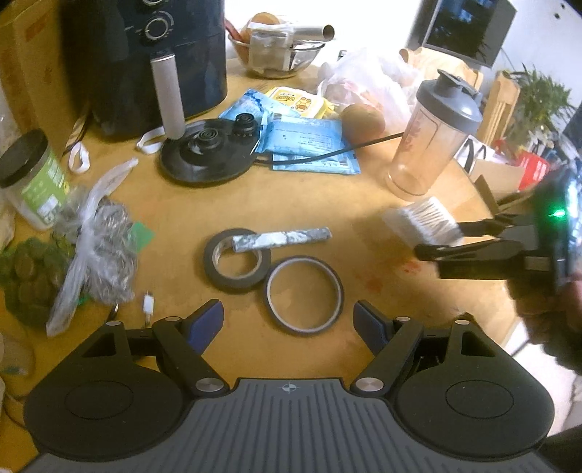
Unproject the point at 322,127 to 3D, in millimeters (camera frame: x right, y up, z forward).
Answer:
(45, 168, 369)

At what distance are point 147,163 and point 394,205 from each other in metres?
0.355

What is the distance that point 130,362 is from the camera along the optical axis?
0.063 meters

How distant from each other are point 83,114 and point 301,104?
1.304 ft

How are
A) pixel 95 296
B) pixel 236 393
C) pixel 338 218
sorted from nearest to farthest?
pixel 236 393 → pixel 95 296 → pixel 338 218

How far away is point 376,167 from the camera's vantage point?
0.362m

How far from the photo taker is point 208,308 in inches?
4.54

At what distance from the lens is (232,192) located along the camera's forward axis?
0.333 m

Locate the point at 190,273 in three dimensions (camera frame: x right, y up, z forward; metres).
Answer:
(-0.106, -0.033, 0.271)

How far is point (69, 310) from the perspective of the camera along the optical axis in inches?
7.87

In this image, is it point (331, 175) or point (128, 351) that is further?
point (331, 175)

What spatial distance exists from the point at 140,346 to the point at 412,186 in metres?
0.347

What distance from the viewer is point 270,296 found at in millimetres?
258

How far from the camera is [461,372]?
57 millimetres

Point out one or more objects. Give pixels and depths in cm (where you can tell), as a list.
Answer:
- bag [422,222]: 25.3 cm
- thin tape ring [303,293]

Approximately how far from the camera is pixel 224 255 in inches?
11.15

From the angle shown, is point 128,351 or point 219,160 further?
point 219,160

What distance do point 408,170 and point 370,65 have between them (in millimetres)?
205
